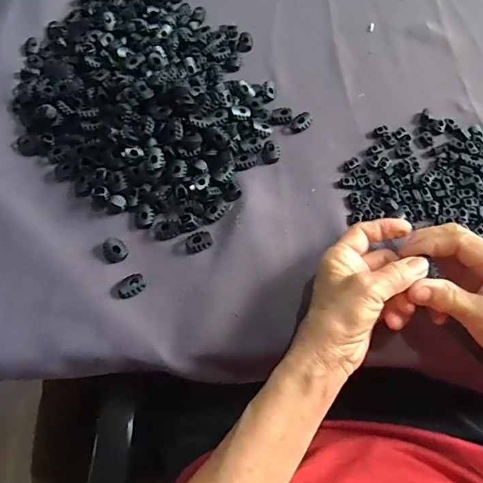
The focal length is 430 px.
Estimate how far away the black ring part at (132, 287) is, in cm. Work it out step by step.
Endpoints: (116, 294), (145, 280)
Physical size ≈ 2.7 cm
Apparent size = sqrt((145 - 116)^2 + (294 - 280)^2) = 32 px
Distance = focal length * physical size / apparent size = 430 * 2.7 / 32 = 36.3 cm
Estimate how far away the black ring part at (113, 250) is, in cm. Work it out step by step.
Endpoints: (102, 251), (128, 251)
Physical size ≈ 2.3 cm
Apparent size = 128 - 102 = 26 px
Distance = focal length * physical size / apparent size = 430 * 2.3 / 26 = 38.0 cm
